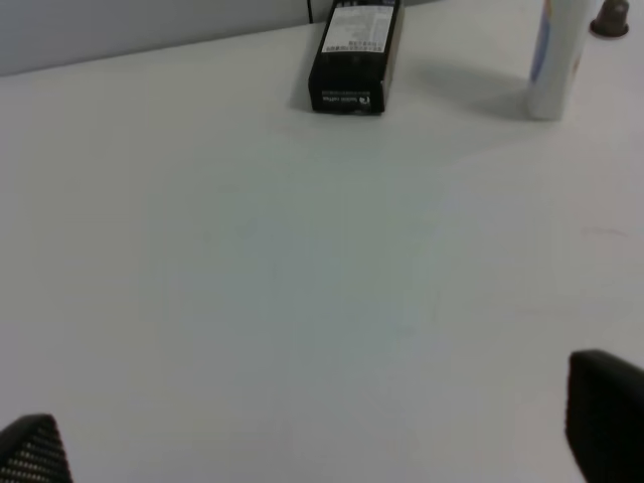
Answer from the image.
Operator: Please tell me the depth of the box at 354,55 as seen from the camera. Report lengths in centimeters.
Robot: 50.1 centimeters
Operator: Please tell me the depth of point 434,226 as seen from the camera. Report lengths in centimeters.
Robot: 43.2 centimeters
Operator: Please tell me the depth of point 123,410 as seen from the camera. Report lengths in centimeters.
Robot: 36.3 centimeters
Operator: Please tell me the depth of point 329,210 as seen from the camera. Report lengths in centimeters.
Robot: 45.1 centimeters
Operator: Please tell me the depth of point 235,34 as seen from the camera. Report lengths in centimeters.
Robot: 61.0 centimeters
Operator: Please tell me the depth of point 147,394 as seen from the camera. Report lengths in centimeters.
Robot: 36.8 centimeters
